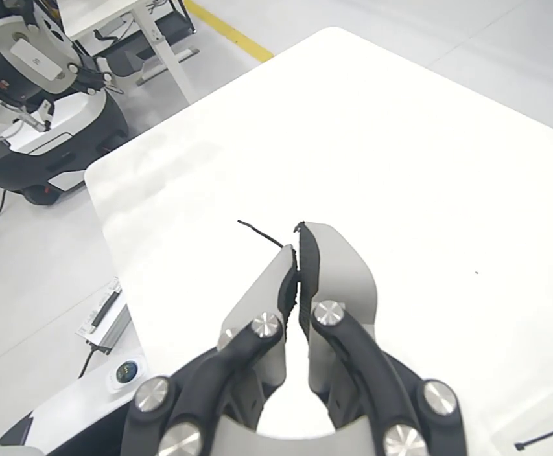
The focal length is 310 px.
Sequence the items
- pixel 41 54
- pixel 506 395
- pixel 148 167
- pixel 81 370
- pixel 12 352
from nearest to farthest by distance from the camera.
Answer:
pixel 506 395 < pixel 41 54 < pixel 148 167 < pixel 81 370 < pixel 12 352

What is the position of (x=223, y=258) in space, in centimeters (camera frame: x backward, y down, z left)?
(-39.9, 4.1, 6.5)

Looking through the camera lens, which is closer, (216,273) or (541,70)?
(216,273)

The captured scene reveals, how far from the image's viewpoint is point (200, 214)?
1.486 feet

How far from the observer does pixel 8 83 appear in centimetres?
34.8

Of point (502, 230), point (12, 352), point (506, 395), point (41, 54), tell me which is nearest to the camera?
point (506, 395)

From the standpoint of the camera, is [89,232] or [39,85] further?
[89,232]

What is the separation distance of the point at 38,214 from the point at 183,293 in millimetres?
1870

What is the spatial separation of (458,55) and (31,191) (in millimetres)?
2317

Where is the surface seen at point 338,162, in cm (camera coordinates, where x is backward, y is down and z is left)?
(-42.9, -9.5, -9.8)

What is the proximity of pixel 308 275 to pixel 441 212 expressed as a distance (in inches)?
12.01

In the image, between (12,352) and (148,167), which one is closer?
(148,167)

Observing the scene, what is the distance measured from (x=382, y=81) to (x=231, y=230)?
357mm

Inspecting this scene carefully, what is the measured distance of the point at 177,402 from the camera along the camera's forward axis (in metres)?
0.065

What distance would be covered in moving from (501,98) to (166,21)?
2.373m

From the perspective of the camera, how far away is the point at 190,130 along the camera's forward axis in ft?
1.869

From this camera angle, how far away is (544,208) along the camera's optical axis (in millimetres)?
306

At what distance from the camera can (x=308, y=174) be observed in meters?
0.435

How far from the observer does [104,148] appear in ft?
5.649

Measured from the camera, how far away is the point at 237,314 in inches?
3.66

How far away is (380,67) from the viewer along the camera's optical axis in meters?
0.516

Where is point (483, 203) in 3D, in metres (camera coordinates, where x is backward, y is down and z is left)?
(-0.331, -0.030, -0.253)

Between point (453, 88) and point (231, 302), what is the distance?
458 millimetres
